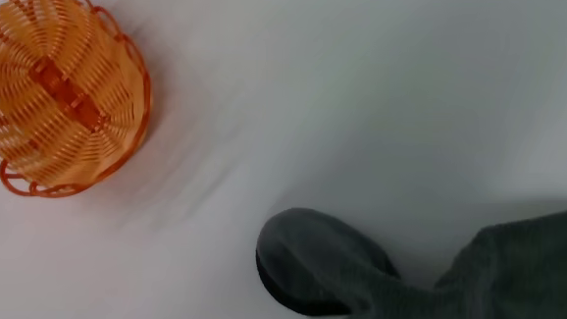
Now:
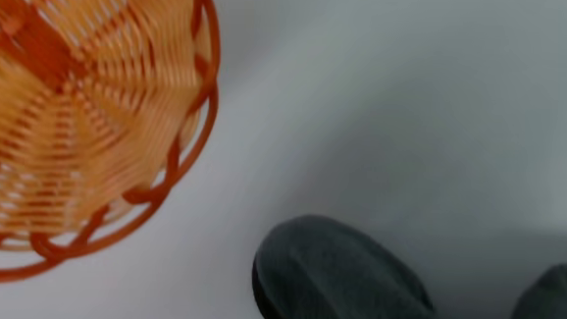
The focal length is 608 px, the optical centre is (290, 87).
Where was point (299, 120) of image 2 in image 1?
[274, 138]
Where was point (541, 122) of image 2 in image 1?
[464, 119]
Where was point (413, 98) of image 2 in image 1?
[362, 111]
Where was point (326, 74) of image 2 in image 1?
[292, 99]
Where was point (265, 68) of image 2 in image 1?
[244, 100]
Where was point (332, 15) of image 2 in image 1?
[292, 52]
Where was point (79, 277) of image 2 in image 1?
[116, 278]
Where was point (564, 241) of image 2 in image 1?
[490, 212]
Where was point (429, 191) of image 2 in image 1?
[380, 183]
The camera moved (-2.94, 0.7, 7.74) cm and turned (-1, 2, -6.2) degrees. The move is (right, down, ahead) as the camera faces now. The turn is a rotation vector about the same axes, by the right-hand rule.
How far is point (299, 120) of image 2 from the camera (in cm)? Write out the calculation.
Match in image 1: (274, 138)
Lens distortion: small
Corrected for the turn = (274, 138) rotated by (1, -2, 6.2) degrees = (248, 124)
Shift in x = 248 - 299 = -51 px
Pixels from centre = 248 - 290 = -42 px
Depth = (focal length · move right - pixels from centre · move ahead) / shift = (608 · (-2.94) - (-42) · 7.74) / (-51) = (-1787.52 - (-325.08)) / (-51) = -1462.44 / (-51) = 28.7 cm
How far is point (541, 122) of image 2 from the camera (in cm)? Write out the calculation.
Match in image 1: (464, 119)
Lens distortion: small
Corrected for the turn = (464, 119) rotated by (1, -2, 6.2) degrees = (437, 125)
Shift in x = 437 - 541 = -104 px
Pixels from centre = 437 - 290 = 147 px
Depth = (focal length · move right - pixels from centre · move ahead) / shift = (608 · (-2.94) - 147 · 7.74) / (-104) = (-1787.52 - 1137.78) / (-104) = -2925.3 / (-104) = 28.1 cm
